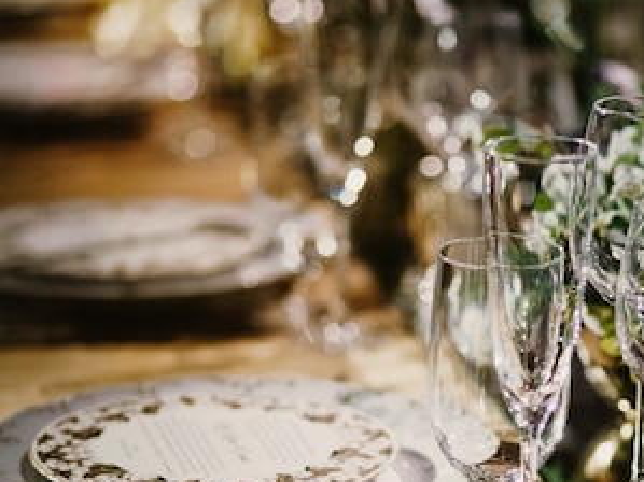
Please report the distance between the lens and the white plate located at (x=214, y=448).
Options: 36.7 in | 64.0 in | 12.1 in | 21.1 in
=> 64.0 in
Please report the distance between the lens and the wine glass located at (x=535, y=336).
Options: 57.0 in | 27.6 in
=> 57.0 in
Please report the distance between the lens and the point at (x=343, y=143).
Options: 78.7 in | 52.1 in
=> 78.7 in
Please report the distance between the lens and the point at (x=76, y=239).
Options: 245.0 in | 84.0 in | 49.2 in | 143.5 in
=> 84.0 in
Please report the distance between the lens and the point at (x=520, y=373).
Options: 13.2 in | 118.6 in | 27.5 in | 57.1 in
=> 57.1 in
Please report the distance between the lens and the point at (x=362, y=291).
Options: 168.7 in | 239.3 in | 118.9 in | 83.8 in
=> 83.8 in
